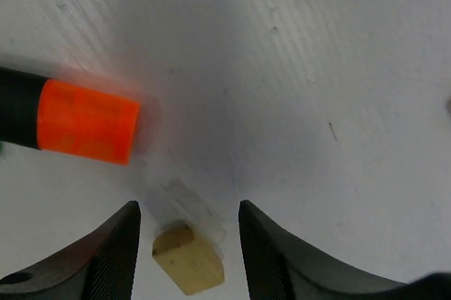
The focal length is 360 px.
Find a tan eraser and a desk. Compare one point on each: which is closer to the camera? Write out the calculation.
Tan eraser: pixel (188, 257), depth ≈ 16.3 cm
Desk: pixel (332, 65), depth ≈ 12.9 cm
Comparison: 12.9 < 16.3
Closer: desk
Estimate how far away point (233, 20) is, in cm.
12.0
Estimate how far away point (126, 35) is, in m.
0.122
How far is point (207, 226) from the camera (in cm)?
16.9
